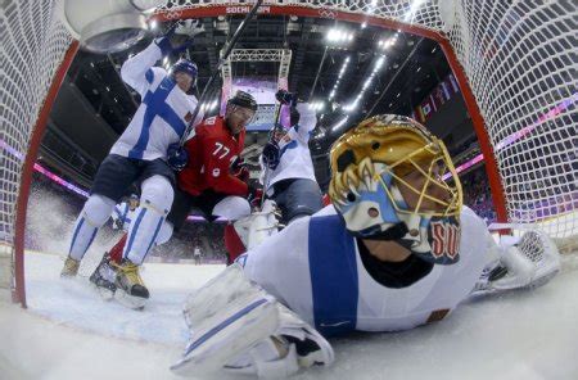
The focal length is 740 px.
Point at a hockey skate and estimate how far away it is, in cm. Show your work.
Position in the image: (130, 285)
Endpoints: (122, 261), (138, 308)
Apparent size = √((138 − 122)² + (308 − 261)²) = 50 px
True size ≈ 25.8 cm
Depth = focal length × true size / apparent size = 740 × 25.8 / 50 = 381.8 cm
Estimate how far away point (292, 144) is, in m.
4.695
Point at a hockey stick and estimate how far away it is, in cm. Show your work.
Position in the image: (271, 136)
Endpoints: (261, 208), (279, 102)
Apparent size = √((279 − 261)² + (208 − 102)²) = 108 px
True size ≈ 69.5 cm
Depth = focal length × true size / apparent size = 740 × 69.5 / 108 = 476.2 cm
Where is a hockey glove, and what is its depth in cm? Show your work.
Position in the image: (177, 37)
Endpoints: (161, 49), (201, 26)
Apparent size = √((201 − 161)² + (49 − 26)²) = 46 px
True size ≈ 26.7 cm
Depth = focal length × true size / apparent size = 740 × 26.7 / 46 = 429.5 cm
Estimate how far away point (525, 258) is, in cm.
297.7
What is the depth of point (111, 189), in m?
4.096
